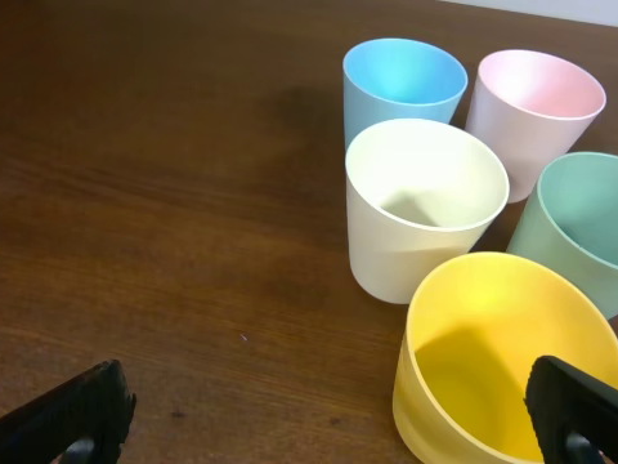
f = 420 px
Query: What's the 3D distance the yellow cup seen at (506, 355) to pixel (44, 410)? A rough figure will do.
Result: 7in
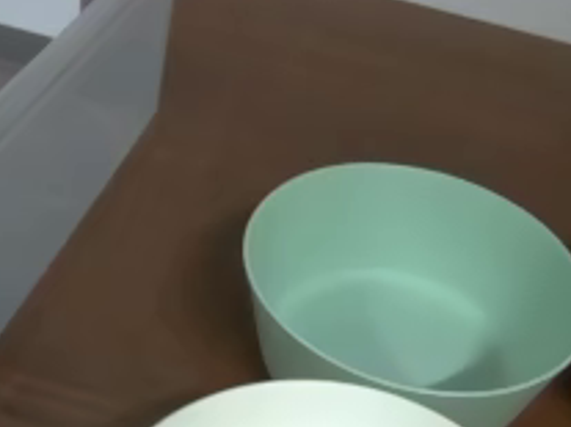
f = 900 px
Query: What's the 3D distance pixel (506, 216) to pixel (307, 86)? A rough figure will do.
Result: 7in
